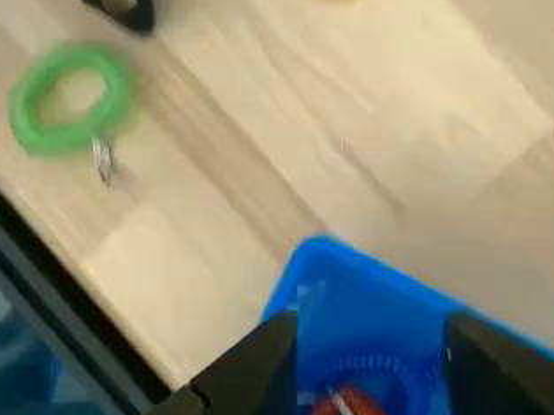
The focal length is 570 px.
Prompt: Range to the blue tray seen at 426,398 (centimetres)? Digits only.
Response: 21.9

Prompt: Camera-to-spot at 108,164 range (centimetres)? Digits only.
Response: 24.7

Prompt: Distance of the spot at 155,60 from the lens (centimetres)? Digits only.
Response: 24.4

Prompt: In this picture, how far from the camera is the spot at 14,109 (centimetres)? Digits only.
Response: 24.5

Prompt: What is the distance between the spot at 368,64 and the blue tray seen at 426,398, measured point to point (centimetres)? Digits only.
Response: 13.4

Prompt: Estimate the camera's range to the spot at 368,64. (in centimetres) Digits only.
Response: 22.8

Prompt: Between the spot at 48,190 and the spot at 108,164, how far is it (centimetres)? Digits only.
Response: 3.1

